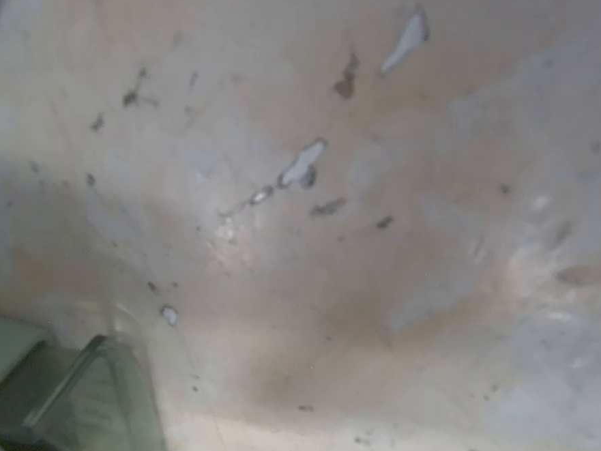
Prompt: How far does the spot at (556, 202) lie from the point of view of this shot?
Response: around 7.5 cm

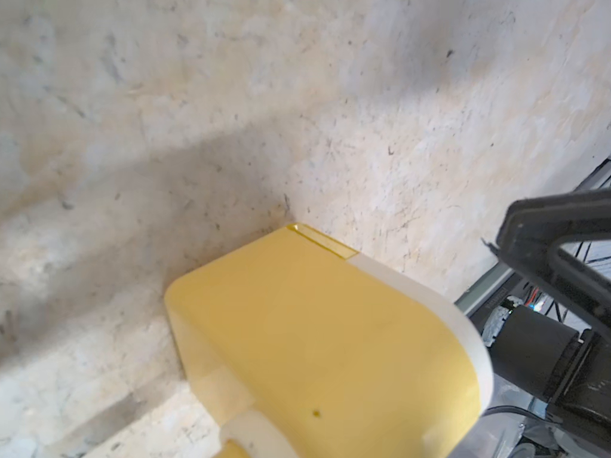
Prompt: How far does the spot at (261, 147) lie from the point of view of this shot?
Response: around 12.9 cm

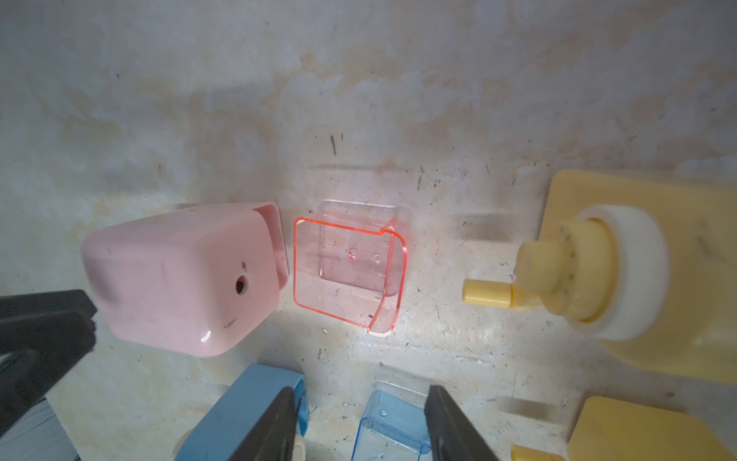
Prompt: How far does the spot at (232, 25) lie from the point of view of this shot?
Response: around 14.3 cm

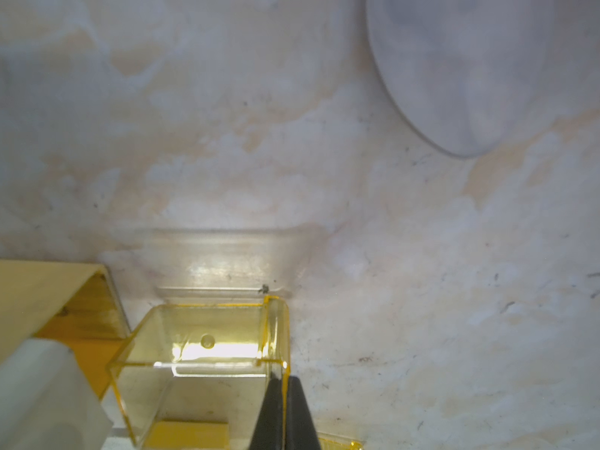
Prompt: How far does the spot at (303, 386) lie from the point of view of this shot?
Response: around 14.2 cm

